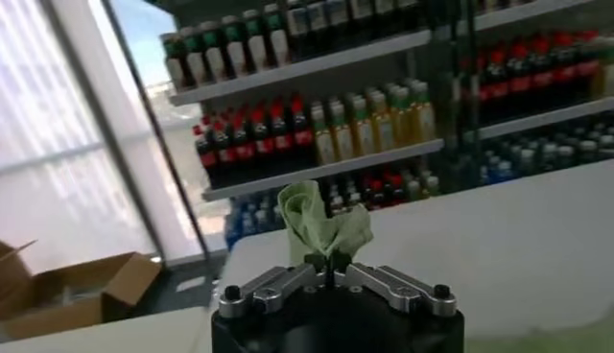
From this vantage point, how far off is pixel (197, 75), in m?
~1.06 m

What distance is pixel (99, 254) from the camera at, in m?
~2.00 m

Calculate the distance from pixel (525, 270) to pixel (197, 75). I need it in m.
~1.04 m

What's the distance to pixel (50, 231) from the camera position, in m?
~1.95 m

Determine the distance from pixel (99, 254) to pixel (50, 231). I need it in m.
~0.32 m

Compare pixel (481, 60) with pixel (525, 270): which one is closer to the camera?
pixel (525, 270)

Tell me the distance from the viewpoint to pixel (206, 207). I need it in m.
~1.74 m

